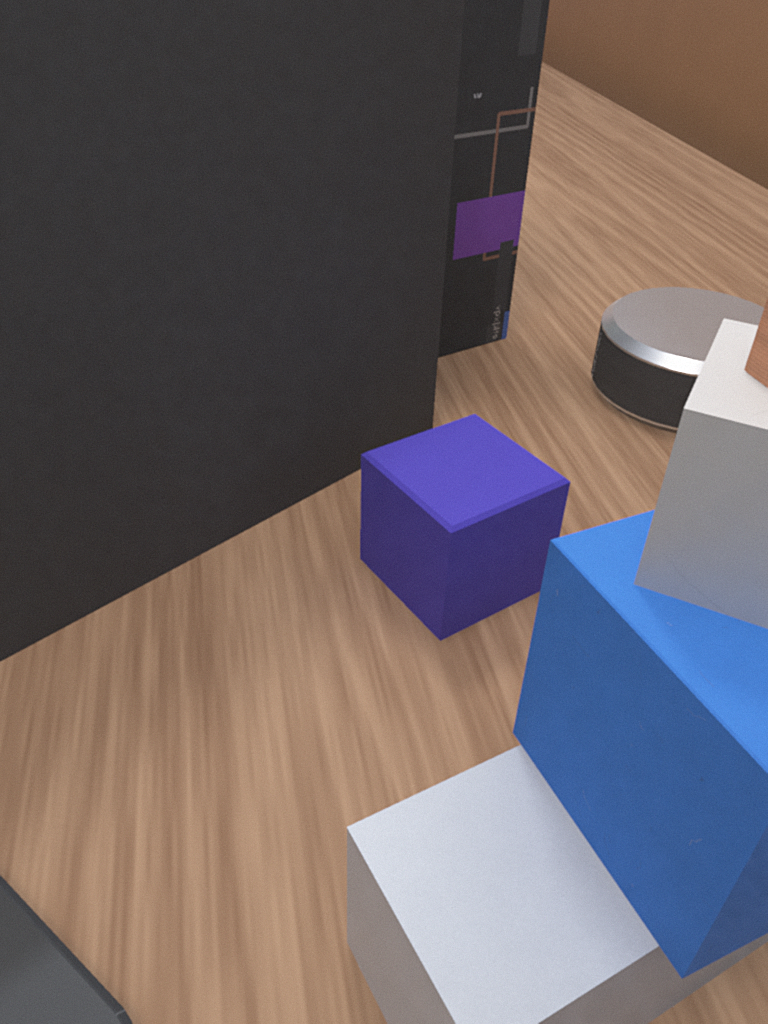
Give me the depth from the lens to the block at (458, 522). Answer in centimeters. 23.5 cm
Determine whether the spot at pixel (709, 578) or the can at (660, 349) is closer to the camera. the spot at pixel (709, 578)
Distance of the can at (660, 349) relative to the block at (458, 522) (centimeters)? 16.2 cm
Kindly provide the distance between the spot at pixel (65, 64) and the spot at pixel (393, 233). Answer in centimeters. 12.4 cm
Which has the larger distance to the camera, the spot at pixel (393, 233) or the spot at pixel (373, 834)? the spot at pixel (393, 233)
